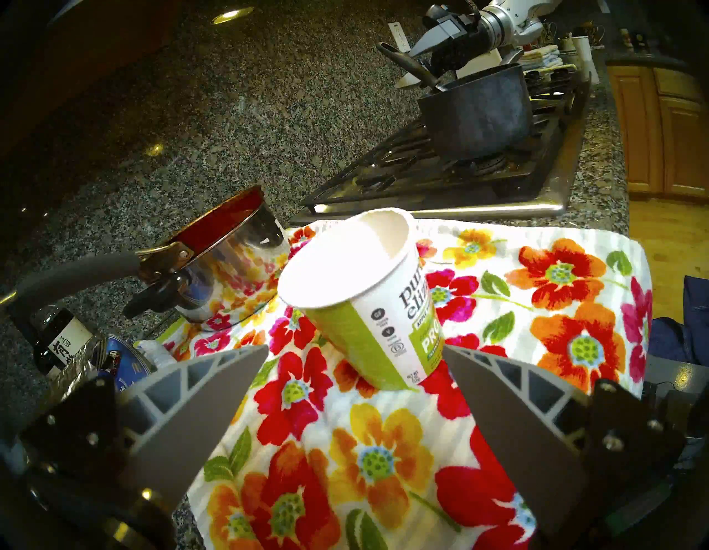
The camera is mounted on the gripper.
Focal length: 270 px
> Give me the depth of the surface at (424, 502).
A: 21.2 cm
B: 39.2 cm
C: 11.5 cm
C
> i need the depth for the surface at (376, 294)
A: 12.2 cm
B: 20.8 cm
A
> What's the depth to the surface at (488, 473)?
A: 21.1 cm
B: 39.4 cm
C: 11.3 cm
C
